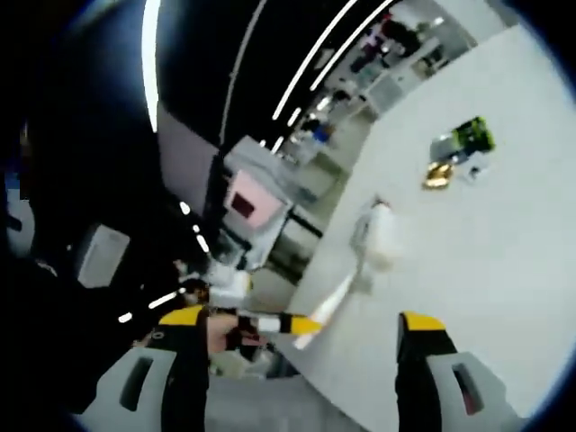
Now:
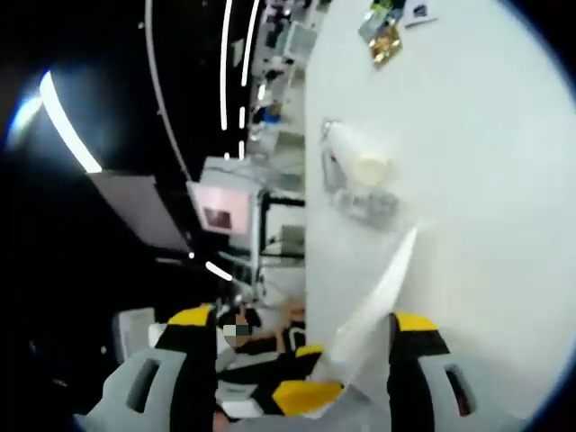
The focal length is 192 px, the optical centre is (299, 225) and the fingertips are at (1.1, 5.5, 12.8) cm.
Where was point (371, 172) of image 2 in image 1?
[386, 258]
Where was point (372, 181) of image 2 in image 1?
[383, 263]
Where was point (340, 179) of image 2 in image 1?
[364, 245]
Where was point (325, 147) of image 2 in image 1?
[366, 214]
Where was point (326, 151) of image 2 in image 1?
[364, 217]
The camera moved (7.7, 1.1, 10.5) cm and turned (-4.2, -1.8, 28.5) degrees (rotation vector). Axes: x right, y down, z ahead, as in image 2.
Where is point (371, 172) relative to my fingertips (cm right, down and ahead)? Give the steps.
In image 1: (386, 258)
Lens distortion: too large to triangulate
Depth ≈ 16.6 cm
Right of the camera ≈ 6.7 cm
Down from the camera ≈ -5.0 cm
From the fingertips = (right, down, depth) − fingertips = (6.7, -5.0, 16.6) − (1.1, 5.5, 12.8) = (5.6, -10.5, 3.8) cm
Between the fingers? no
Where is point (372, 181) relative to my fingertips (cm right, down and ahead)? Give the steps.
In image 1: (383, 263)
Lens distortion: too large to triangulate
Depth ≈ 17.1 cm
Right of the camera ≈ 6.9 cm
Down from the camera ≈ -4.2 cm
From the fingertips = (right, down, depth) − fingertips = (6.9, -4.2, 17.1) − (1.1, 5.5, 12.8) = (5.8, -9.7, 4.3) cm
Between the fingers? no
